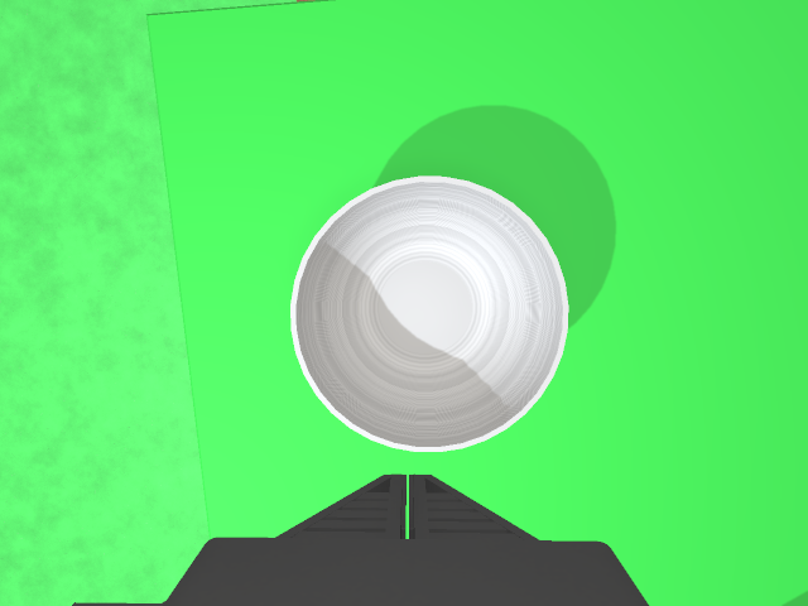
shift to point the fingers at the point at (174, 33) ... Left: 14.3 cm, then up: 18.5 cm.
the bowl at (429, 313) depth ... 32.4 cm.
the point at (570, 128) separation from fingertips ... 27.2 cm.
left or right from the gripper to the bowl ... Right.
the point at (761, 144) horizontal side vs hand ... Right.
the point at (761, 144) along-axis offset from fingertips ... 21.9 cm.
the point at (174, 33) forward offset from the jaw tips along the gripper's pointing direction ... 21.5 cm.
